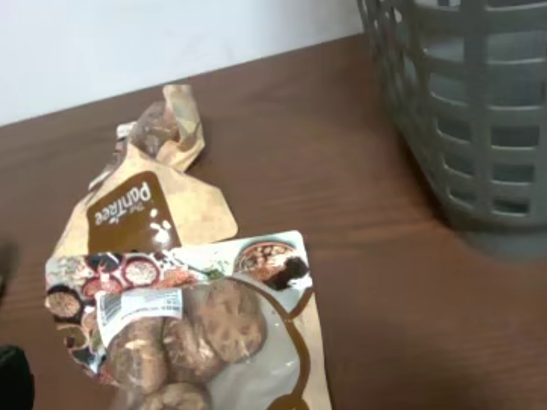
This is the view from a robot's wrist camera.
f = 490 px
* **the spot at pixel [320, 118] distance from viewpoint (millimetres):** 471
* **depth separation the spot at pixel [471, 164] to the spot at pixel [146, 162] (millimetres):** 130
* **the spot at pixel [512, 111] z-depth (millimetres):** 207
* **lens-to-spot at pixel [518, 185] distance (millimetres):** 240
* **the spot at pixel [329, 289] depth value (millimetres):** 310
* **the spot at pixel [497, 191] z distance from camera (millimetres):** 249
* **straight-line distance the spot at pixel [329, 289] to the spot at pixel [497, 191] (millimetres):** 116
